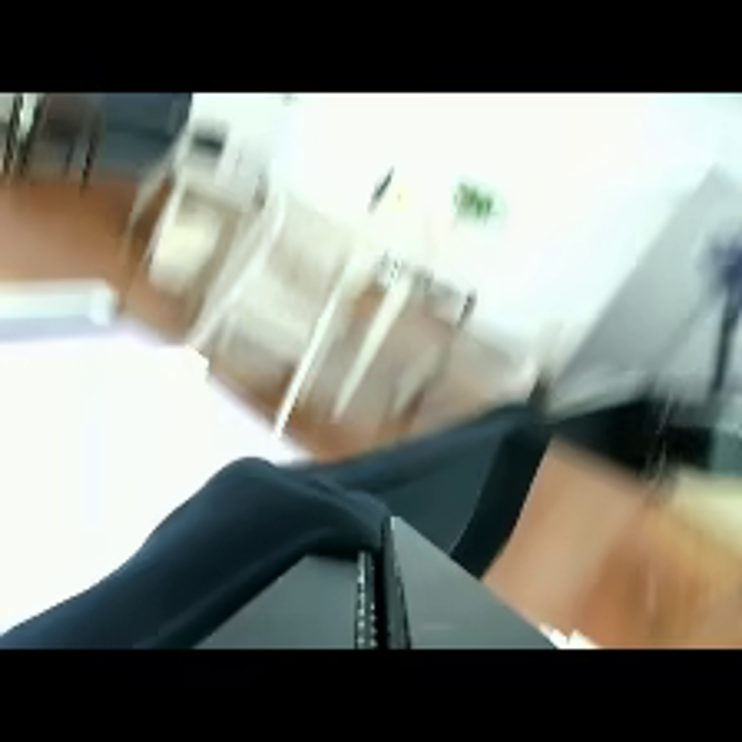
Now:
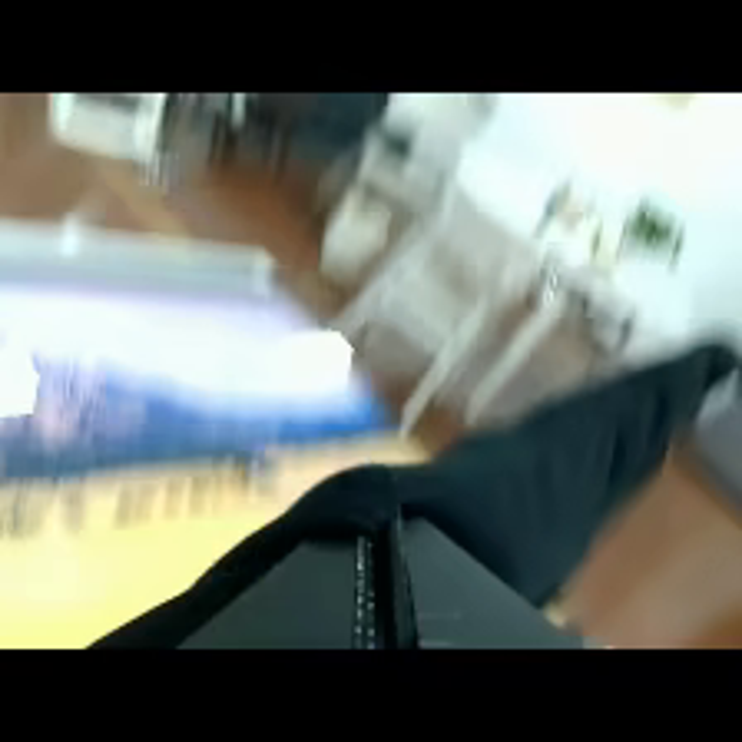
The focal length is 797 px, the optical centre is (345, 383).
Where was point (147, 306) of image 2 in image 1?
out of view
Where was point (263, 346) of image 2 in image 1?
[121, 385]
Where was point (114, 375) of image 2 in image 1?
out of view
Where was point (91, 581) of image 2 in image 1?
out of view
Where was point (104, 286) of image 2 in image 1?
out of view
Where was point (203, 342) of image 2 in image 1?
[55, 393]
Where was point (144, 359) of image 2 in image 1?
out of view
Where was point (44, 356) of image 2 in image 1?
out of view
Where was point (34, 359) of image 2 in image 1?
out of view
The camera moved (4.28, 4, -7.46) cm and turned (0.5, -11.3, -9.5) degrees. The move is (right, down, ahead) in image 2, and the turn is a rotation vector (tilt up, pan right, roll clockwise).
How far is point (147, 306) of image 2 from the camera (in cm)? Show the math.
Match in image 1: out of view, so can't triangulate
Depth ≈ 126.6 cm
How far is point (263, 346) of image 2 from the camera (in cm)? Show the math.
Match in image 1: (121, 385)
Lens distortion: small
With the camera's turn undone = (121, 385) rotated by (-0.5, 11.3, 9.5) degrees = (285, 369)
Parallax in y = 369 - 346 = 23 px
Pixels from centre = 369 - 383 = -14 px
Depth = (focal length × move down - pixels from centre × move ahead) / parallax = (797 × 4 - (-14) × (-7.46)) / 23 = (3188 - 104.44) / 23 = 3083.56 / 23 = 134.1 cm
